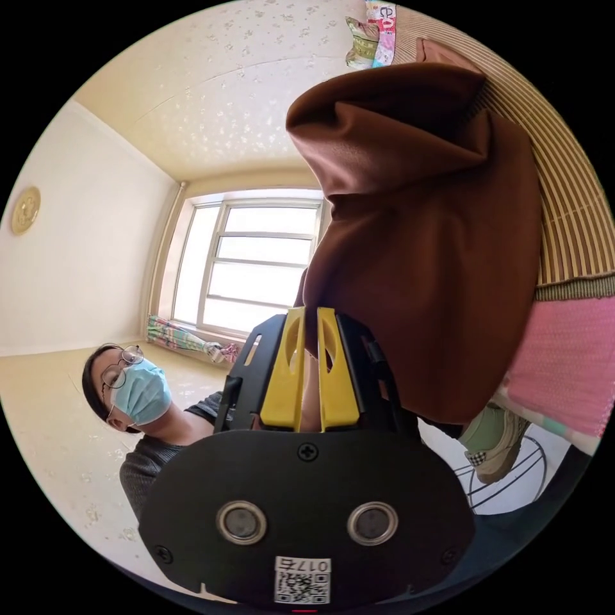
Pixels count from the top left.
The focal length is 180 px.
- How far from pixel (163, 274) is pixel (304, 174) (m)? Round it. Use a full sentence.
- Pixel (304, 174) and pixel (163, 274) sit about 2.2 metres from each other.
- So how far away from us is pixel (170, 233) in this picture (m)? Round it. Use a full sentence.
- The distance from the camera to pixel (170, 233) is 1.9 metres.
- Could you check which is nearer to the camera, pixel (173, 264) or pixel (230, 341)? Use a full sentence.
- Of pixel (173, 264) and pixel (230, 341), the one in front from the camera's view is pixel (230, 341).
